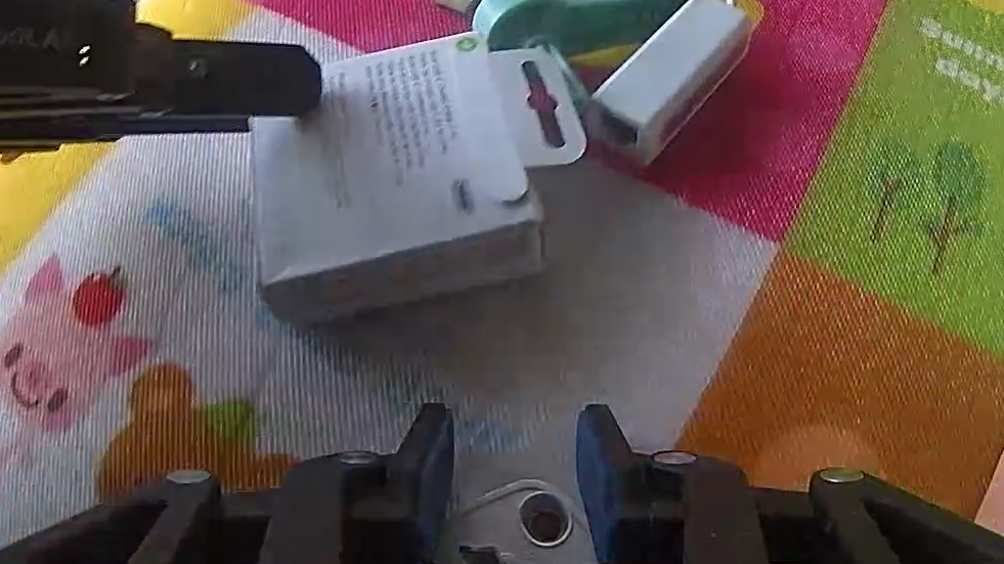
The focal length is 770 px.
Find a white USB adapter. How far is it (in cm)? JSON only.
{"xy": [664, 86], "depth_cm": 19.8}
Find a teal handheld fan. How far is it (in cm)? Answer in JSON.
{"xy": [584, 3], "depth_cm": 21.3}
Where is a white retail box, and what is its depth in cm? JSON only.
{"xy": [398, 177], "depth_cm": 17.7}
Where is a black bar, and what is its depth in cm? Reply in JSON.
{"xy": [216, 86], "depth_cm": 15.0}
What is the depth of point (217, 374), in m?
0.18
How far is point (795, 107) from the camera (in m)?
0.22
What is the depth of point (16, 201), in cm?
22.3
